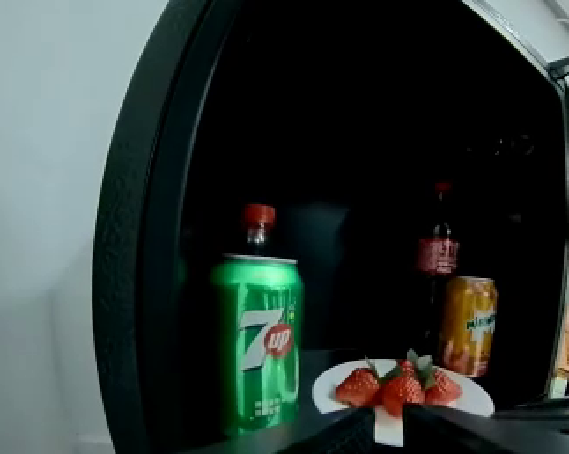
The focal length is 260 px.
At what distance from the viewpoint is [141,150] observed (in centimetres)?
11.0

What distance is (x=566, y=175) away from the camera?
0.578 feet

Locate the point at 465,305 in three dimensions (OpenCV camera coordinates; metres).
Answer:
(0.182, 0.079, 0.219)

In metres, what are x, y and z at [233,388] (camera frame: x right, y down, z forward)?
(-0.033, 0.088, 0.139)

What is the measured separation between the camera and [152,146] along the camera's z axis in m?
0.110

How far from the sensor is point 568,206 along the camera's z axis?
0.173 metres

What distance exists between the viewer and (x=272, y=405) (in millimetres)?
142

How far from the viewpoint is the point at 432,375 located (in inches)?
6.55

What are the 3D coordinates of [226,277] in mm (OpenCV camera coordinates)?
(-33, 27, 151)

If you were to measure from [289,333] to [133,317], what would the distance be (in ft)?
0.280

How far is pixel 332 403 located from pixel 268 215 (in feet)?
0.540

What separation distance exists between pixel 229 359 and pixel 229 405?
2.9 cm

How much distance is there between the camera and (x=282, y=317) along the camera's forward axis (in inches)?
5.91

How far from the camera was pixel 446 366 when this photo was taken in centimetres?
22.2

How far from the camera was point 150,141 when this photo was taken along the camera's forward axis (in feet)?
0.362
